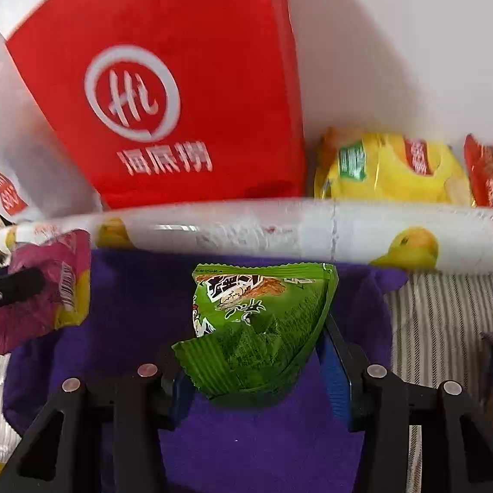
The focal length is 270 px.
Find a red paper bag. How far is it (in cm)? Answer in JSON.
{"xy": [162, 72], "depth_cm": 13.5}
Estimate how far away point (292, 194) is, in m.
0.22
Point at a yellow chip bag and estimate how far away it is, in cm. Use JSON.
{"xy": [361, 165], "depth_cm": 22.1}
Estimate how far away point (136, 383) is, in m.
0.07
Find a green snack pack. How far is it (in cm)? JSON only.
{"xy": [258, 321], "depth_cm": 8.5}
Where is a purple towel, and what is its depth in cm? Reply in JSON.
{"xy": [287, 460], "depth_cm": 13.9}
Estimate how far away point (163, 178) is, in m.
0.23
